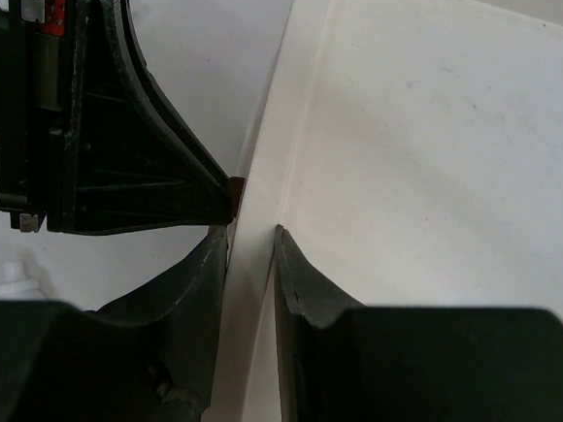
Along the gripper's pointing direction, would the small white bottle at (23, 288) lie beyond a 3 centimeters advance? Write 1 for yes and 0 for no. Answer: 1
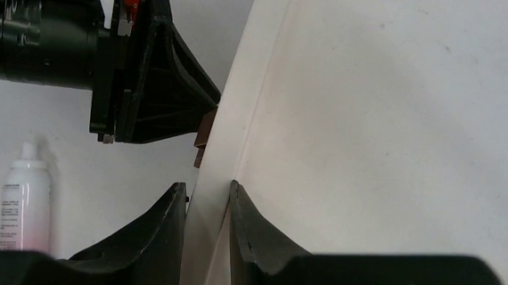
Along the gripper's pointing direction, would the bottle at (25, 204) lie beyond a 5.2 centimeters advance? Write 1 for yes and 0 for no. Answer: 1
